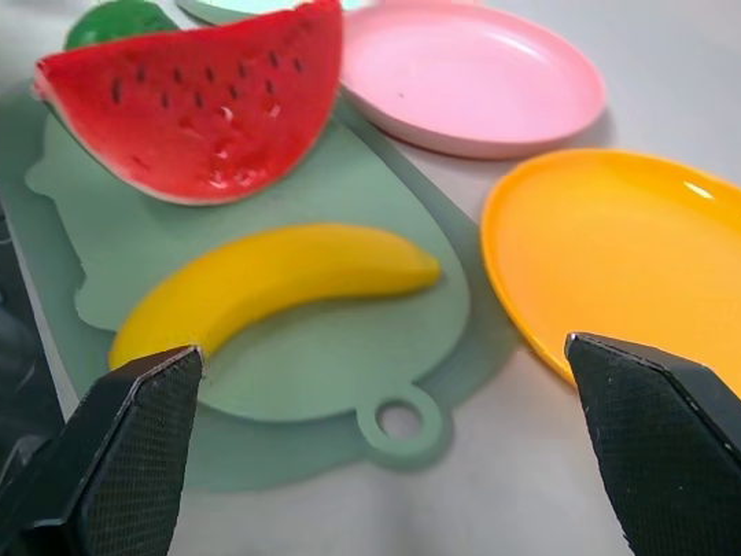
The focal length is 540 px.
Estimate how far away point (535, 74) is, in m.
0.388
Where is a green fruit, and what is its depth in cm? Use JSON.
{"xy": [99, 26], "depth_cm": 29.1}
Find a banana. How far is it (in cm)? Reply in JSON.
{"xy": [264, 273], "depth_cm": 21.5}
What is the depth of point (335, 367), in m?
0.226
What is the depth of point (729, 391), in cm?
7.1
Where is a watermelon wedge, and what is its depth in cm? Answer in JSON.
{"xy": [202, 116], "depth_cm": 25.5}
